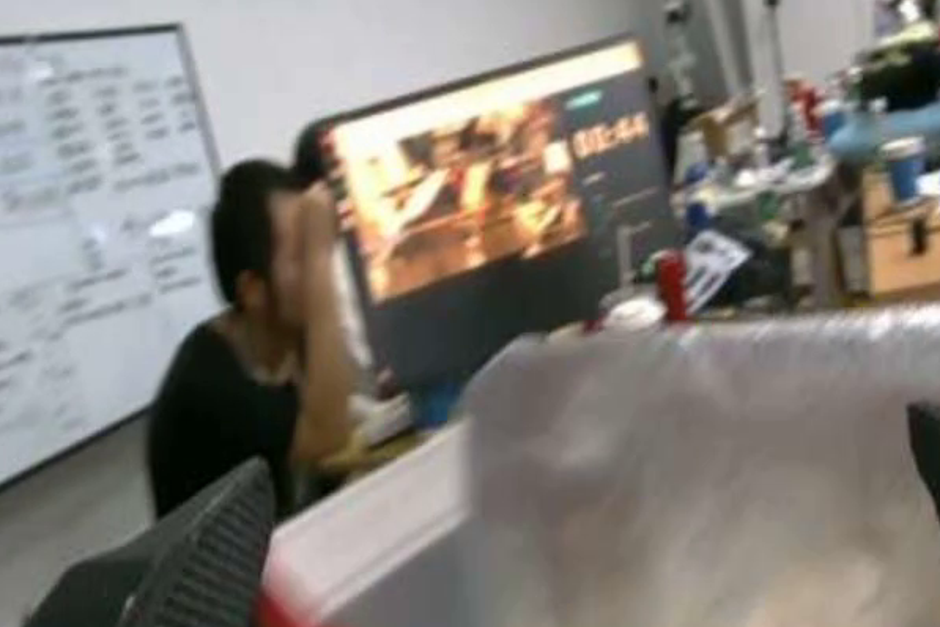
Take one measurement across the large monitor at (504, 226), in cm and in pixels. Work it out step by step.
True size ≈ 59.7 cm
Endpoints: (354, 269), (662, 183)
Size in pixels = √((662 - 354)² + (269 - 183)²) = 320 px
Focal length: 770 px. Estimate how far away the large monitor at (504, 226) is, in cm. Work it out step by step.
Distance from the camera = focal length × true size / size in pixels = 770 × 59.7 / 320 = 143.7 cm
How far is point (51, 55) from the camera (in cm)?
226.6
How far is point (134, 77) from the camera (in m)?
2.49
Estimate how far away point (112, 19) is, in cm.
255.3
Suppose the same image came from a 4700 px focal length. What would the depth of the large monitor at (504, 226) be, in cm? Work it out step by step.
Distance from the camera = focal length × true size / size in pixels = 4700 × 59.7 / 320 = 876.8 cm
